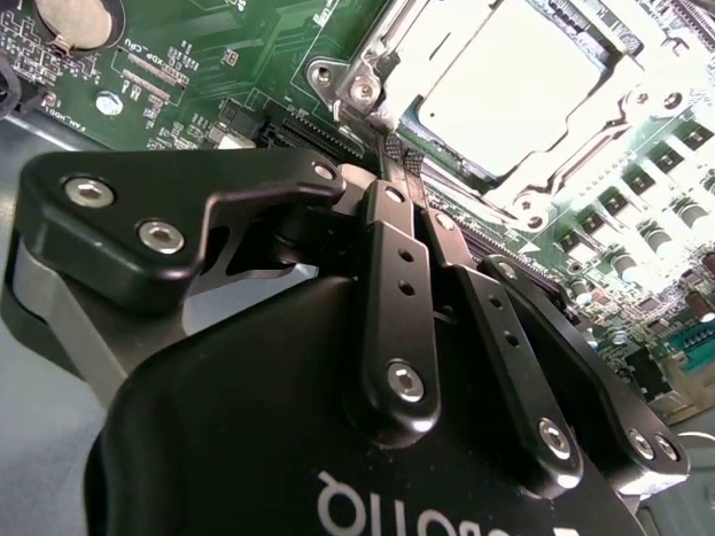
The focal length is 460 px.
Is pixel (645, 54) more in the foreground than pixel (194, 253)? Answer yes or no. No
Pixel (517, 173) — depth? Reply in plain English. Roughly 15.0 cm.
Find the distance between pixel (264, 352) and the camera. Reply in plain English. Maybe 7.2 cm.
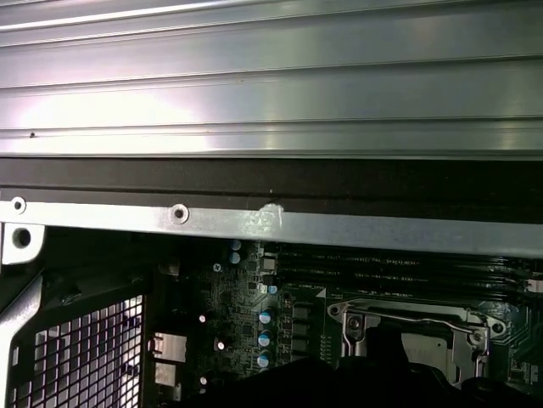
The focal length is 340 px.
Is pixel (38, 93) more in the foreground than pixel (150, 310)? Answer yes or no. No
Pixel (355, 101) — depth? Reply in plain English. Roughly 23.3 cm.
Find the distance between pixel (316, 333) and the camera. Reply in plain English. Maybe 21.8 cm.
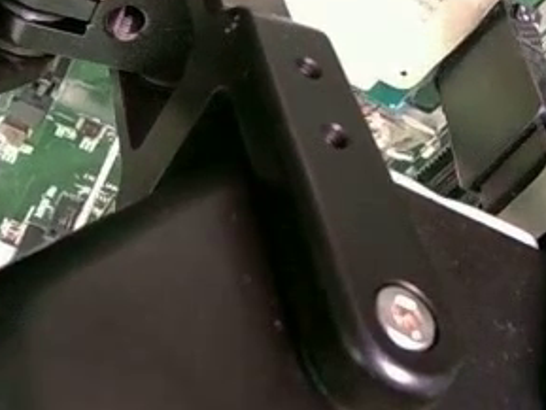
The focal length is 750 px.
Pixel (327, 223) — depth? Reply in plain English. Roughly 7.3 cm.
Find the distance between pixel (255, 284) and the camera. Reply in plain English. Maybe 7.4 cm.
